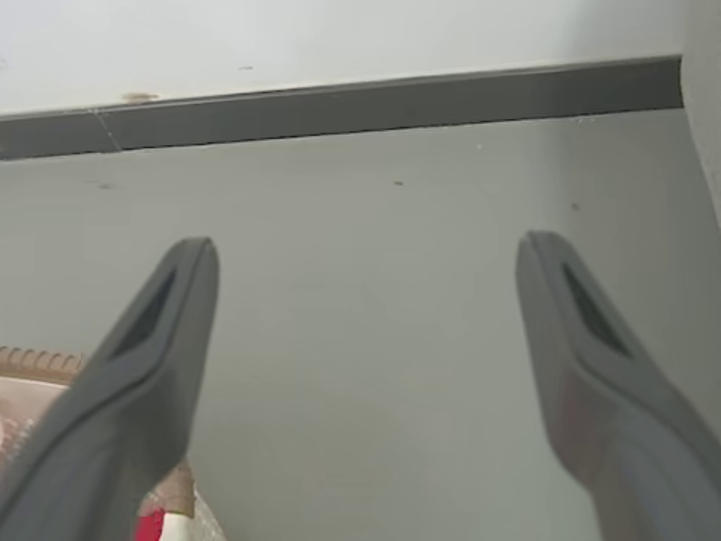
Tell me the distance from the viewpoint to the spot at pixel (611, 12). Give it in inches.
17.6
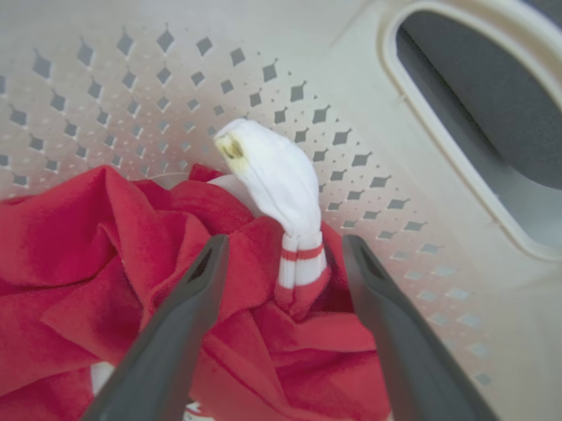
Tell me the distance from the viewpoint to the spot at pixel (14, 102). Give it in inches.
3.2
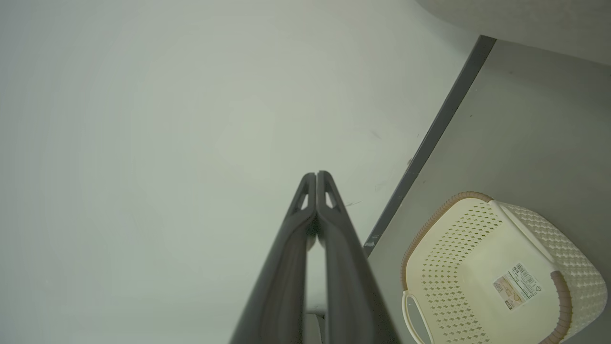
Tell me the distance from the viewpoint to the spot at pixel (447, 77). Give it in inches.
21.2
